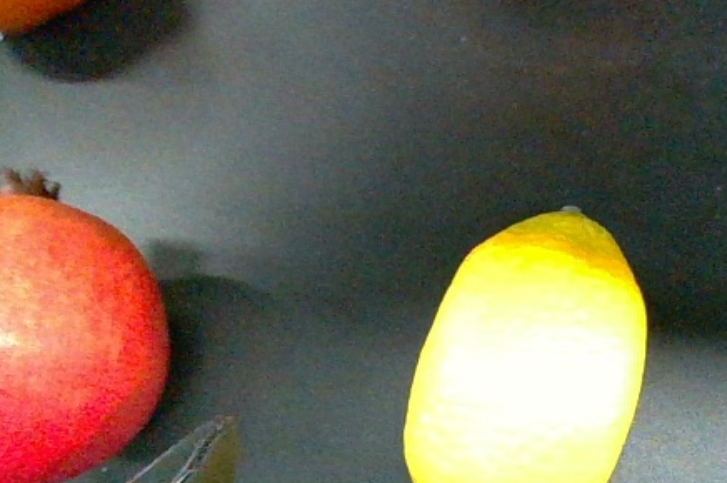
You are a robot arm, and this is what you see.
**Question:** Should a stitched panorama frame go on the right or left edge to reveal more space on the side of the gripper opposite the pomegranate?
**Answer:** right

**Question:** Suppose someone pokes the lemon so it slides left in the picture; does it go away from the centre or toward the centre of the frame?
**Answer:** toward the centre

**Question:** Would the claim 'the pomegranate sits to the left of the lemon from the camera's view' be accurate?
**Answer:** yes

